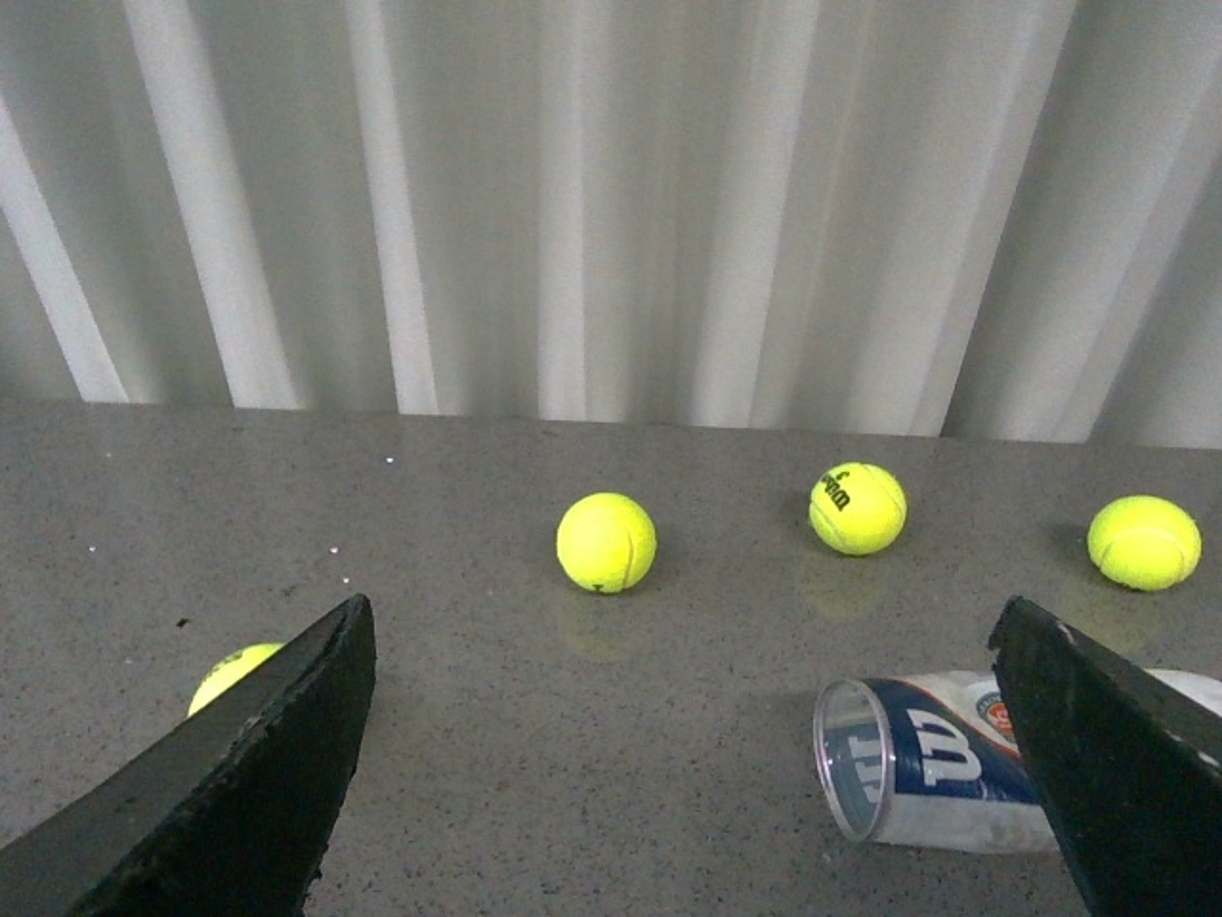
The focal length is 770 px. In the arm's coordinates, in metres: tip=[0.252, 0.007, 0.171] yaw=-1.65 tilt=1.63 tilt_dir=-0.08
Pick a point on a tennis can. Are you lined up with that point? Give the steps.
Tennis can: at (925, 759)
Going straight down, the gripper lands: below the picture
Gap right in the picture ≈ 0.123 m
Gap up in the picture ≈ 0.140 m
Picture right, in the arm's axes = (cos(yaw), sin(yaw)) = (cos(-1.65), sin(-1.65)) = (-0.079, -0.997)
Picture up, in the arm's axes = (-sin(yaw), cos(yaw)) = (0.997, -0.079)
Move = gap right × picture right + gap up × picture up = 0.123 × (-0.079, -0.997) + 0.140 × (0.997, -0.079) = (0.130, -0.134) m
Goal = tip + move = (0.252, 0.007) + (0.130, -0.134) = (0.382, -0.127) m
Length of the move = √(0.130² + (-0.134)²) = 0.187 m
Lined up (within 0.02 m)? 0.187 ≥ 0.02, so no
